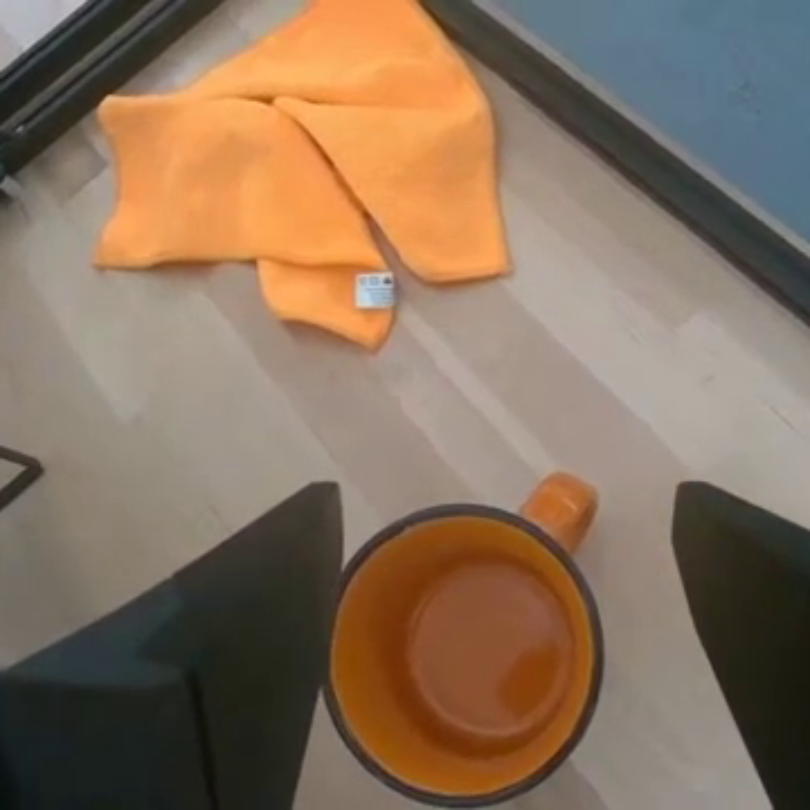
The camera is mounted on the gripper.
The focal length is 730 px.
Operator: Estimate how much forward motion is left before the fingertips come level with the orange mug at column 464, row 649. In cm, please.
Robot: 19.9 centimetres
